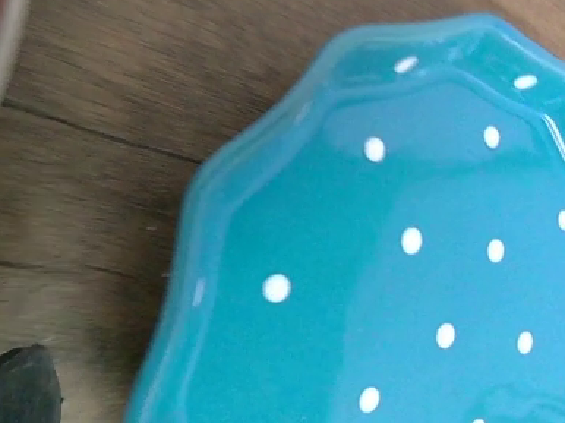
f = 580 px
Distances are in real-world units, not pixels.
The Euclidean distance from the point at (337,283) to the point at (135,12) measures 8.7 centimetres.
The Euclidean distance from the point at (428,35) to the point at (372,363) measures 9.3 centimetres.
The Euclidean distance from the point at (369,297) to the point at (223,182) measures 6.0 centimetres.
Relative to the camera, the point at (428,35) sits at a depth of 14.7 centimetres.
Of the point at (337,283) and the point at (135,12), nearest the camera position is the point at (135,12).
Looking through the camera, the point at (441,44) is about 15.3 centimetres away.
